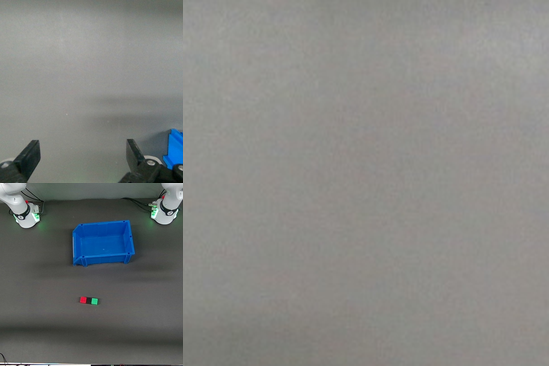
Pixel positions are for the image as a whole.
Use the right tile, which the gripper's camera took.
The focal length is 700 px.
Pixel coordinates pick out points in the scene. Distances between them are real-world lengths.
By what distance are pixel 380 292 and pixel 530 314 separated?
5.04 inches

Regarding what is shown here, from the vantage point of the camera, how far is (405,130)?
0.572 metres

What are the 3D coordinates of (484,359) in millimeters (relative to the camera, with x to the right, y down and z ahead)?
(102, 151, 581)

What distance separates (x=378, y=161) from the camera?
57.5 cm

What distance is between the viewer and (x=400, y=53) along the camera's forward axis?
1.861 feet

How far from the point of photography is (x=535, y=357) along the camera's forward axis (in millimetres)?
578

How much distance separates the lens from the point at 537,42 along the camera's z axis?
0.560 meters

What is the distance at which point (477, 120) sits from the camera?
1.860 ft

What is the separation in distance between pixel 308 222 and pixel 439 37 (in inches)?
7.17

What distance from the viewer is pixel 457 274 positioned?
1.894ft

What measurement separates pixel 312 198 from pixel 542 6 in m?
0.238

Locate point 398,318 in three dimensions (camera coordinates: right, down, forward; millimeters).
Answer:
(28, 115, 583)

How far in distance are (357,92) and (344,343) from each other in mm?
209

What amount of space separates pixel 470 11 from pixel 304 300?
26.9cm

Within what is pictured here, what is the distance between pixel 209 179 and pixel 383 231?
14.9cm

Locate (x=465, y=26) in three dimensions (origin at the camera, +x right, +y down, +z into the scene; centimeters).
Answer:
(7.8, -12.2, 56.3)

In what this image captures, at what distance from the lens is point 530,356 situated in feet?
1.897

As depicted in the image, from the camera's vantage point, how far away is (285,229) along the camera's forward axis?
0.584 meters
